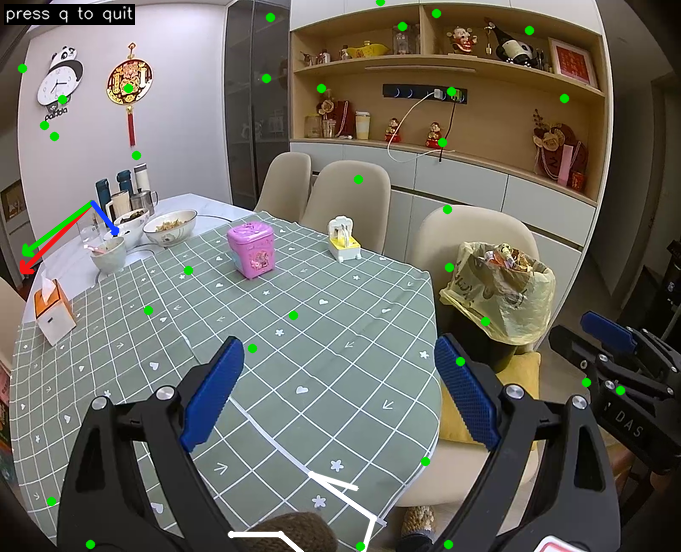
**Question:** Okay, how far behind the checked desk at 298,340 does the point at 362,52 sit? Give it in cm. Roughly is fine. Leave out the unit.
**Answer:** 66

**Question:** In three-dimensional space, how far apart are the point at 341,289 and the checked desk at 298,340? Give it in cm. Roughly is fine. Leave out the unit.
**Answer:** 14

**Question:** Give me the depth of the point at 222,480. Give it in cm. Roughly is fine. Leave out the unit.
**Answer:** 19

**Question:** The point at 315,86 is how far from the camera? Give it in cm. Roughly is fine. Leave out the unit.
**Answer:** 139

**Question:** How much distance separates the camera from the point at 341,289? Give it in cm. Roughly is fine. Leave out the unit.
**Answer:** 48

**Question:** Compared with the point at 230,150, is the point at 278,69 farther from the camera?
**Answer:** Nope

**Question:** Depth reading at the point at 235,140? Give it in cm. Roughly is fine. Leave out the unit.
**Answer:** 182

